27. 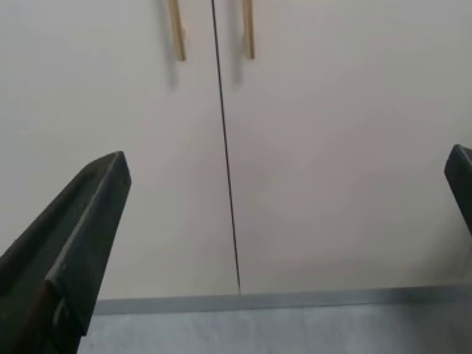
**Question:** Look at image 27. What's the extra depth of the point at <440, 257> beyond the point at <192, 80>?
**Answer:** 166 millimeters

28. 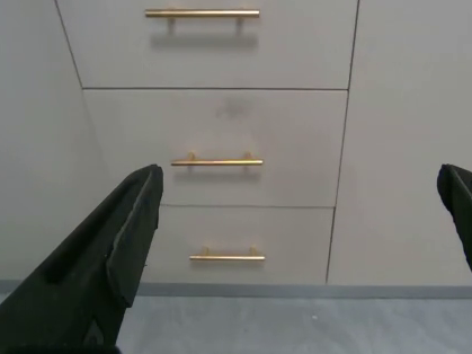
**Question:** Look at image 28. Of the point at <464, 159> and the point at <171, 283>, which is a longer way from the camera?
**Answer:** the point at <171, 283>

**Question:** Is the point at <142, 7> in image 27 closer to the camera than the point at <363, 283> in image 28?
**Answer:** yes

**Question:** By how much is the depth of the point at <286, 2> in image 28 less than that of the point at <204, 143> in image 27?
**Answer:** 99 millimeters

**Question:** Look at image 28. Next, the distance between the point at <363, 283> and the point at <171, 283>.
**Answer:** 413 millimeters

